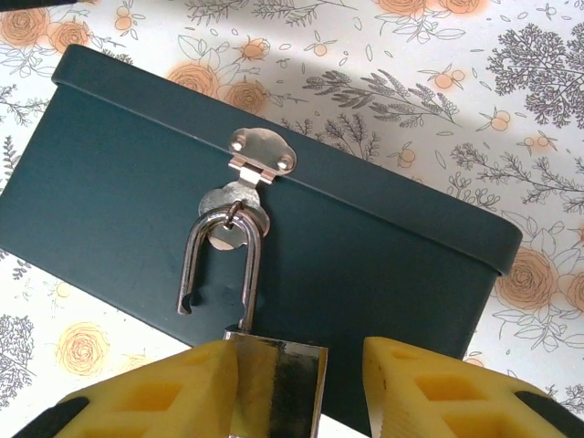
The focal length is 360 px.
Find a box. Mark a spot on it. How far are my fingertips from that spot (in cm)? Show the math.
Where the fingertips would meet: at (299, 354), depth ≈ 9.3 cm
Box: at (118, 201), depth ≈ 11.7 cm
Ahead = object depth − fingertip depth = 11.7 − 9.3 = 2.4 cm
Right of the fingertips ≈ -5.9 cm
Down from the fingertips ≈ -4.1 cm
Total distance = √(ahead² + right² + down²) = √(2.4² + (-5.9)² + (-4.1)²) = 7.6 cm
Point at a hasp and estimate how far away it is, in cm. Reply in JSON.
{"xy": [260, 154], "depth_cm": 11.3}
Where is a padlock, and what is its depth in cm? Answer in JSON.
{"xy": [274, 380], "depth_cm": 9.1}
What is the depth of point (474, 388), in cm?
6.6
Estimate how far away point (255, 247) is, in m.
0.11
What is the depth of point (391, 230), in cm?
11.1
